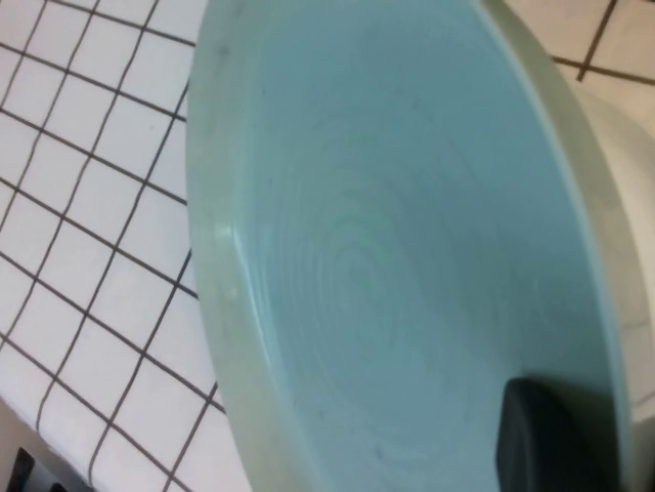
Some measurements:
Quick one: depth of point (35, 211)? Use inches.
about 15 inches

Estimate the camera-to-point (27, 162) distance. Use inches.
about 16 inches

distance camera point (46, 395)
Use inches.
about 14 inches

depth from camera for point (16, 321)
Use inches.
about 15 inches

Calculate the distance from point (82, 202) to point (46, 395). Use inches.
about 5 inches

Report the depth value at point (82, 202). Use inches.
about 15 inches

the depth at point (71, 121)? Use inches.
about 15 inches

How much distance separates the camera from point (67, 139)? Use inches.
about 15 inches

